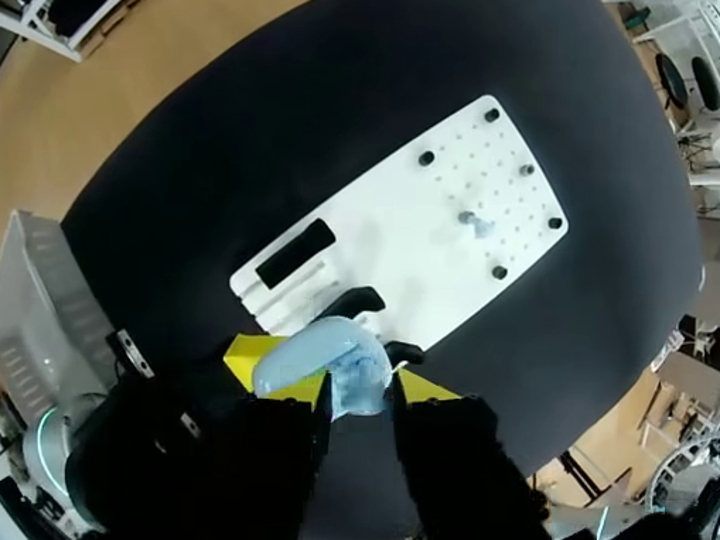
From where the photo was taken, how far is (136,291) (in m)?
0.247

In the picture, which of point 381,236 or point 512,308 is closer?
point 381,236

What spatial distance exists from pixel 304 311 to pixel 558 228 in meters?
0.251

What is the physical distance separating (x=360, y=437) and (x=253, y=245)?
0.220 meters

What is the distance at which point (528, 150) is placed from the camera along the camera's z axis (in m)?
0.240

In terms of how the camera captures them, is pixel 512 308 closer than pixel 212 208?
No

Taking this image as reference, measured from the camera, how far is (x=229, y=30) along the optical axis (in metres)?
0.211

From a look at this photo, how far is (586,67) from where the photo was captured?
0.744 ft

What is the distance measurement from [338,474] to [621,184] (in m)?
0.490

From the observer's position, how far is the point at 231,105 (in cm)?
22.6

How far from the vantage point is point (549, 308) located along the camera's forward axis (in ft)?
0.888

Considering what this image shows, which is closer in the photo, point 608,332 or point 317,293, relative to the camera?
point 317,293

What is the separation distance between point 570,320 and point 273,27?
445mm

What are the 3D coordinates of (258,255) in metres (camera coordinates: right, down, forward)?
(-0.086, -0.012, 0.245)

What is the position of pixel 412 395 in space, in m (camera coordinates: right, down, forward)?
(0.019, 0.045, 0.101)

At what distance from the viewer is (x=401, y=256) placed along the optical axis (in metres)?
0.249

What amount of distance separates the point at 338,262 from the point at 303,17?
248 millimetres

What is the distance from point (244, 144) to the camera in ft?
0.764

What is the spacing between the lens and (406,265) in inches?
9.84

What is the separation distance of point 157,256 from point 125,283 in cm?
5.8

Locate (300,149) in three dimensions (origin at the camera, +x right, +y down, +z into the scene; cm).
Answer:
(-5.1, -10.2, 23.6)
